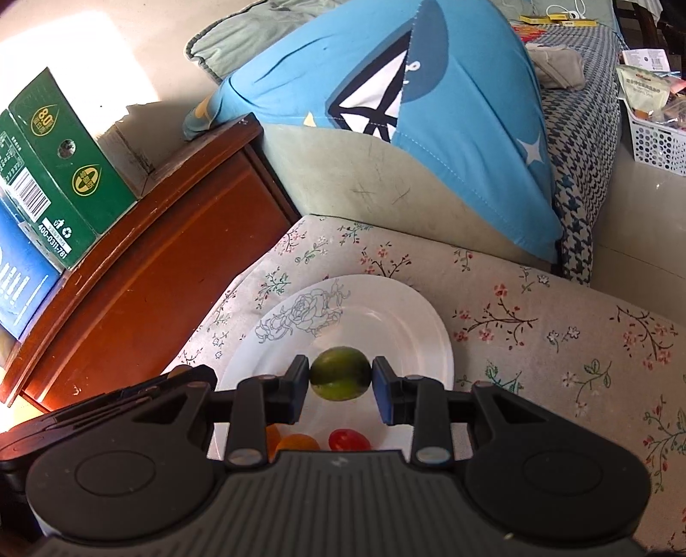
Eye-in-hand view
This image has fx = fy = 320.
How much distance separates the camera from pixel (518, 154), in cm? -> 16.0 cm.
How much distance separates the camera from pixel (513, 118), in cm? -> 14.8 cm.
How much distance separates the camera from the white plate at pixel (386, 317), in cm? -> 24.5 cm.
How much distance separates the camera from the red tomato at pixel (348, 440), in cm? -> 17.8 cm.
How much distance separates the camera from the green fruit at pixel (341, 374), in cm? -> 13.2 cm.
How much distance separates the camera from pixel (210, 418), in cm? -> 8.1 cm.
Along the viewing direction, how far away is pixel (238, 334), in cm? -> 32.9 cm.
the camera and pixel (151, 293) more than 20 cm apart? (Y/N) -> Y.
